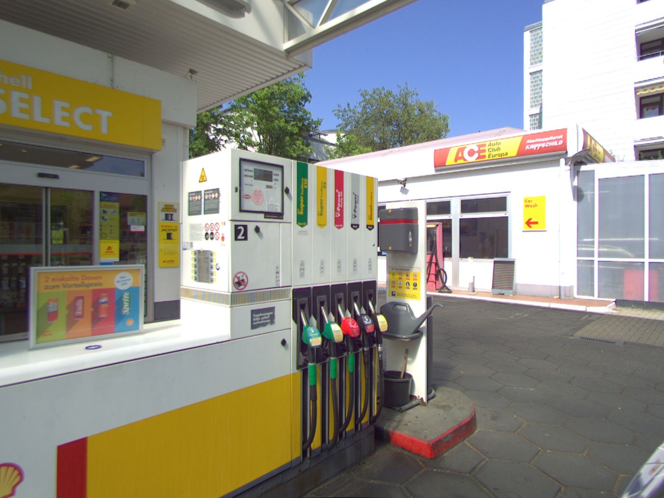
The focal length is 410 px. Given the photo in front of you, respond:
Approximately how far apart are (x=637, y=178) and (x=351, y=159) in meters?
10.6

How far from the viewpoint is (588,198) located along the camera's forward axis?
10643 mm

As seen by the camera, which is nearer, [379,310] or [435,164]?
[379,310]

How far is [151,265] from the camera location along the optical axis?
2051 mm

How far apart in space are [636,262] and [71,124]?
39.5 feet

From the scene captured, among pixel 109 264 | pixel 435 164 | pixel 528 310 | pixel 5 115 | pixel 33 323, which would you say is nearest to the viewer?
pixel 109 264

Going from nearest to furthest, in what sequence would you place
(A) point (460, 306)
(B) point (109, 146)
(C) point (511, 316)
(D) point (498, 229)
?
(B) point (109, 146)
(C) point (511, 316)
(A) point (460, 306)
(D) point (498, 229)

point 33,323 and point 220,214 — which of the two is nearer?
point 220,214

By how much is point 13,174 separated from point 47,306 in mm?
1851

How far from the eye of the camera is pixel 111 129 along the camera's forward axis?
6391mm

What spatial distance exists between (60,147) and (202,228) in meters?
5.28

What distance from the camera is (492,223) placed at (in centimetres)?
1689

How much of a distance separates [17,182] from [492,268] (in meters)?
11.1

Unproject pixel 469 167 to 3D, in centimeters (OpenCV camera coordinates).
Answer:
(414, -235, 1226)

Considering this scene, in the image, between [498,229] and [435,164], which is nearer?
[435,164]

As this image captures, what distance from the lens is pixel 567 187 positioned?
10.6 meters

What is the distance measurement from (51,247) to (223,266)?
5.40m

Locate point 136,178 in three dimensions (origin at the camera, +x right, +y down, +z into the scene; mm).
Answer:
(-3272, -1147, 6978)

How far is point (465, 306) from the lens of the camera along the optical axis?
992 cm

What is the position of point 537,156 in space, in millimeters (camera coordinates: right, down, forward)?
(5528, -2391, 10946)

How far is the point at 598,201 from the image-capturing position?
1046 cm

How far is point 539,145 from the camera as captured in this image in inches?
421

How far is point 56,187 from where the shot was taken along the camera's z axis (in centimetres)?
619
